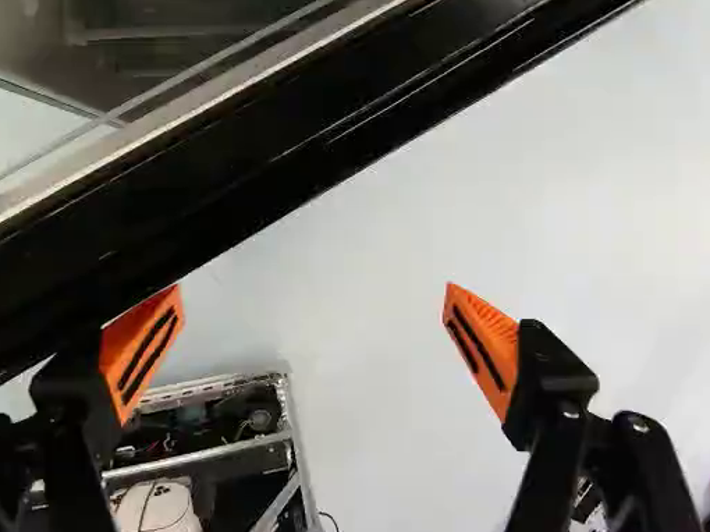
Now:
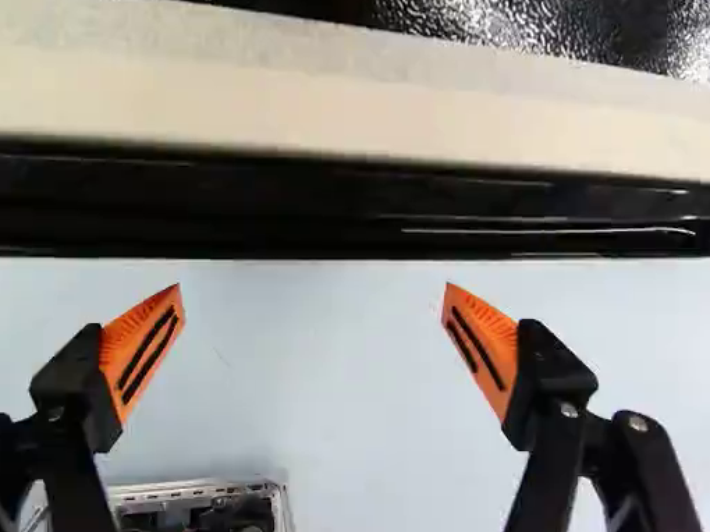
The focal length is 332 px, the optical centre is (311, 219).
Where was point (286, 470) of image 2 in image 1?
[287, 361]
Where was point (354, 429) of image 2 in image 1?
[350, 320]
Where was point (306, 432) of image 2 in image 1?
[304, 327]
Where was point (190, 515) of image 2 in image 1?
[205, 408]
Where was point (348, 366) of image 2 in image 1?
[338, 264]
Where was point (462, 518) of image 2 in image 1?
[460, 387]
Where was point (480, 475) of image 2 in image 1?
hidden
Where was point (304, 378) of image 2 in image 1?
[295, 279]
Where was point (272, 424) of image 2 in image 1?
[270, 324]
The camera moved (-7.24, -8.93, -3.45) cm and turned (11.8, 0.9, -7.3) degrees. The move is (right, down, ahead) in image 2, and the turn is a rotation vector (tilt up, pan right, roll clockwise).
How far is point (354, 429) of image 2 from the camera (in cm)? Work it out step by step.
Match in image 1: (350, 320)
Lens distortion: small
Without the rotation = (350, 320) rotated by (-11.8, -0.9, 7.3) degrees = (329, 405)
Disparity in x = 329 - 354 = -25 px
Pixels from centre = 329 - 311 = 18 px
Depth = (focal length * move right - pixels from centre * move ahead) / disparity = (332 * (-7.24) - 18 * (-3.45)) / (-25) = (-2403.68 - (-62.1)) / (-25) = -2341.58 / (-25) = 93.7 cm
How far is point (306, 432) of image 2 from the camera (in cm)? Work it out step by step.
Match in image 1: (304, 327)
Lens distortion: small
Without the rotation = (304, 327) rotated by (-11.8, -0.9, 7.3) degrees = (278, 407)
Disparity in x = 278 - 306 = -28 px
Pixels from centre = 278 - 311 = -33 px
Depth = (focal length * move right - pixels from centre * move ahead) / disparity = (332 * (-7.24) - (-33) * (-3.45)) / (-28) = (-2403.68 - 113.85) / (-28) = -2517.53 / (-28) = 89.9 cm
